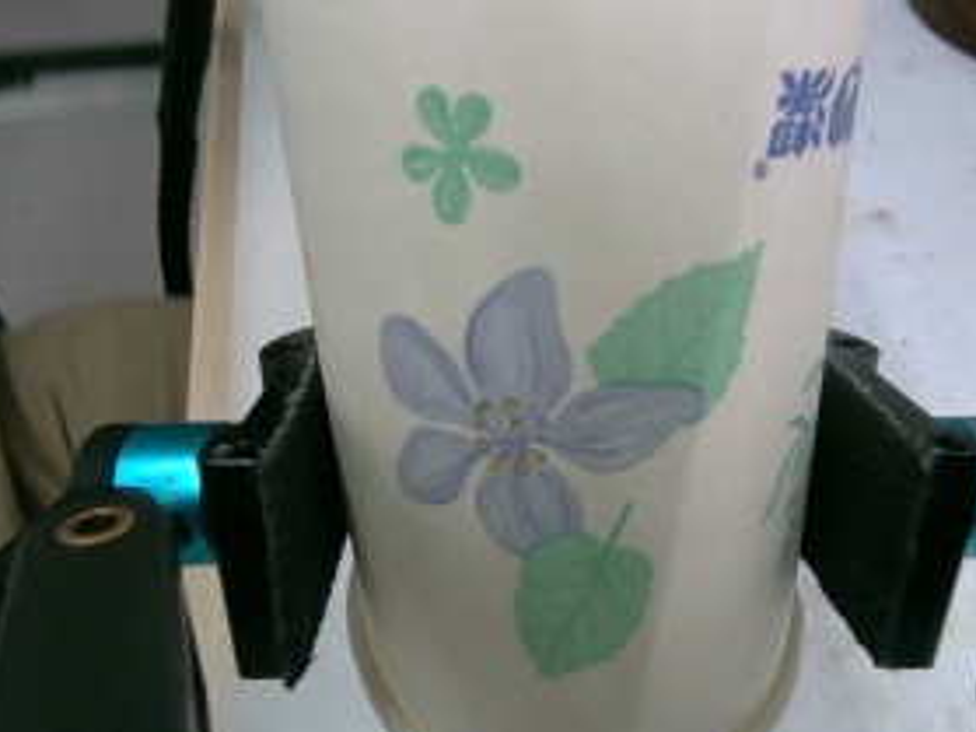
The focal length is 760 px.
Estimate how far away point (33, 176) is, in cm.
116.9
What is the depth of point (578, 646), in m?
0.083
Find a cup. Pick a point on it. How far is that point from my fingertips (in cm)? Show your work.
Where the fingertips would meet: pixel (559, 464), depth ≈ 11.2 cm
Cup: pixel (568, 159), depth ≈ 6.1 cm
Ahead = object depth - fingertip depth = 6.1 - 11.2 = -5.1 cm
Right of the fingertips ≈ -0.3 cm
Down from the fingertips ≈ -2.7 cm
Distance = √(ahead² + right² + down²) = √((-5.1)² + (-0.3)² + (-2.7)²) = 5.8 cm
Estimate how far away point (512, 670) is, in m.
0.086
